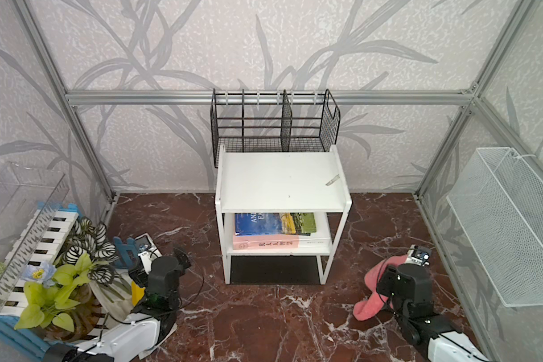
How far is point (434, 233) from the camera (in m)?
1.172
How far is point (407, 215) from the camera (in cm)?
116.8
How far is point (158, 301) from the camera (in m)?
0.689
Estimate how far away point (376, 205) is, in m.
1.200
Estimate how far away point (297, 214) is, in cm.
87.1
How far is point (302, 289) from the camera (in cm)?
98.0
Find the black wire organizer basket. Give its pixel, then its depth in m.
(299, 118), 1.053 m
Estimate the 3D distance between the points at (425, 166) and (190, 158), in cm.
85.2
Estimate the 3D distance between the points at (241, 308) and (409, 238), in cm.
61.2
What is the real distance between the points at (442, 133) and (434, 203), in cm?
26.2
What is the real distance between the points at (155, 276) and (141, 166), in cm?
64.3
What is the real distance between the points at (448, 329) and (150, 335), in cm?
55.0
